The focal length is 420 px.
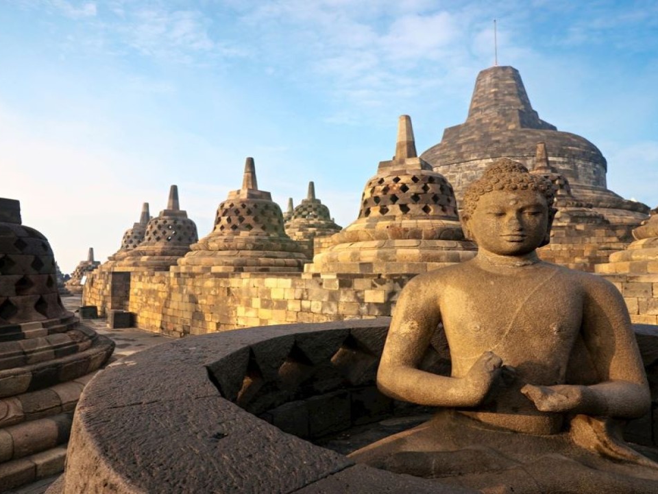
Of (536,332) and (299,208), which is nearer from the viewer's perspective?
(536,332)

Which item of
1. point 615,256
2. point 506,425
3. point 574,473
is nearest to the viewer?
point 574,473

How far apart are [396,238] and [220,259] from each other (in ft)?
16.8

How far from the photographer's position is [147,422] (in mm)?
1219

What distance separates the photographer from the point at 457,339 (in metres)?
1.92

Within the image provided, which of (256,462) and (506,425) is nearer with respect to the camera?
(256,462)

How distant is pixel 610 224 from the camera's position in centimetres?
1461

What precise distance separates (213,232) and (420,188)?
20.3ft

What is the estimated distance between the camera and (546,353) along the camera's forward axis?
1821mm

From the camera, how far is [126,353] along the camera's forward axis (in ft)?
25.3

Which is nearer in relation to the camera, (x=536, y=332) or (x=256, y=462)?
(x=256, y=462)

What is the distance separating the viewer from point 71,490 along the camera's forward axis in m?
1.11

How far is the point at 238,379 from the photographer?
2.16 metres

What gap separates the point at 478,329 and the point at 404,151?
7.75 m

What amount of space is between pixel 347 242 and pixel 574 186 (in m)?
15.4

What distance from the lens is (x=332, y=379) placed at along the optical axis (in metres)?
2.84

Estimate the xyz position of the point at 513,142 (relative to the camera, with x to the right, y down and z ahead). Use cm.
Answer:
(1059, -609, 2554)

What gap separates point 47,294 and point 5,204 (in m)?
0.92

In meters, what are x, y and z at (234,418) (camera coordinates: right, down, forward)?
(-0.30, 0.54, 1.30)

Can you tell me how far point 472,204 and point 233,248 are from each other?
9.61 metres

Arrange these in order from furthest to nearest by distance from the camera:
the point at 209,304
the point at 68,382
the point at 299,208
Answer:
the point at 299,208, the point at 209,304, the point at 68,382

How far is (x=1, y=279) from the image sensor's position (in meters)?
3.22

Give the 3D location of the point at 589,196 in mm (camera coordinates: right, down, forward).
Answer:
(10351, -2018, 17890)
